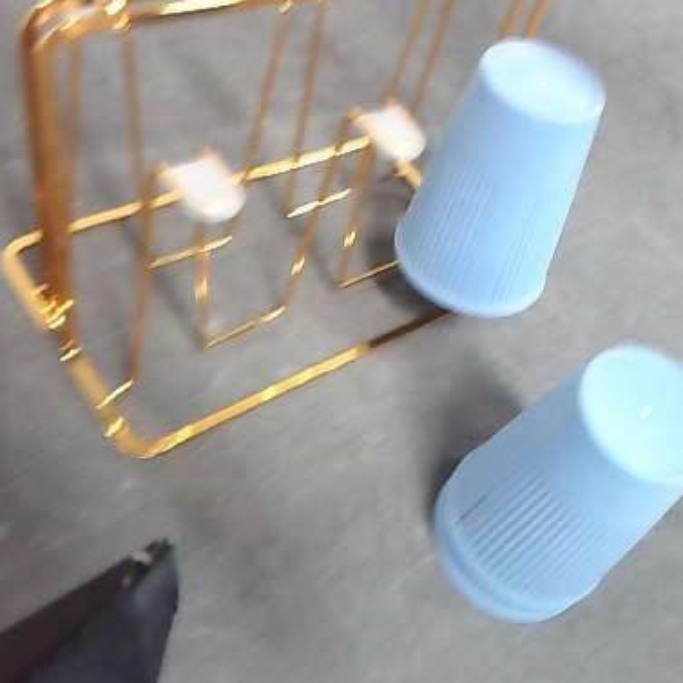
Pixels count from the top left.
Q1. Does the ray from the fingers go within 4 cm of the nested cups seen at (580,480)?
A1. no

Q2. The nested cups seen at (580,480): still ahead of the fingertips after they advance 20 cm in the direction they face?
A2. no

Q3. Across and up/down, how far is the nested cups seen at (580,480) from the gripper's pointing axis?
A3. right: 4.8 cm and down: 7.7 cm

